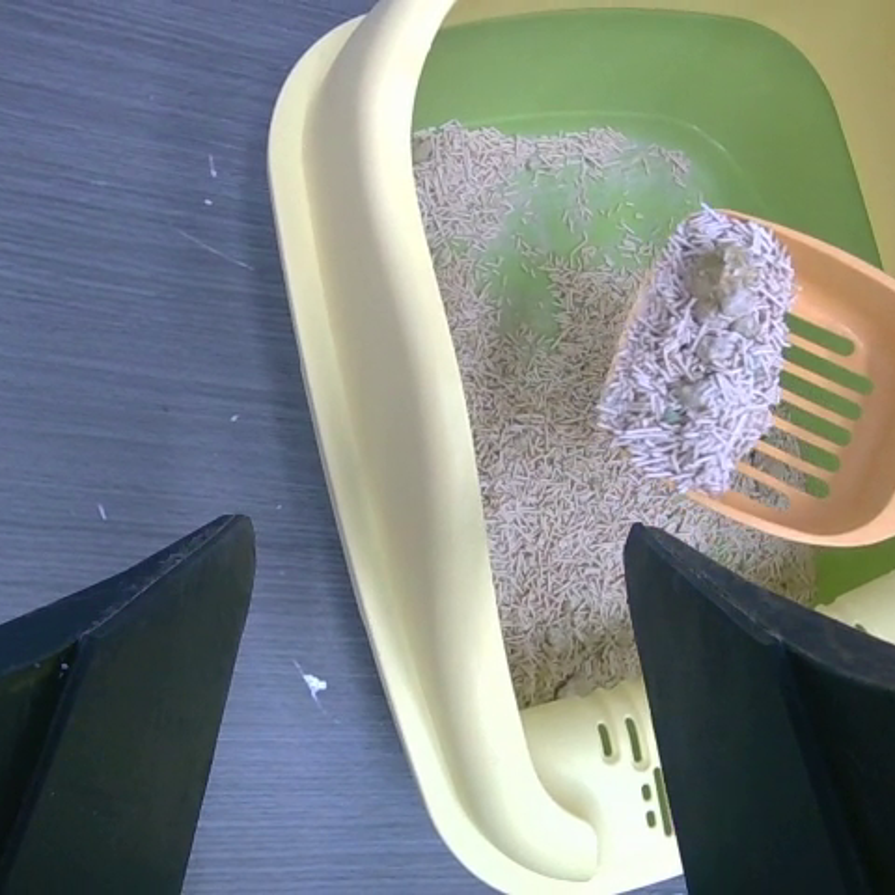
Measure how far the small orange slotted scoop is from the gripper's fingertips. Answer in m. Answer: 0.194
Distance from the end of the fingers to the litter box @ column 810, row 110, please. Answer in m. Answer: 0.303
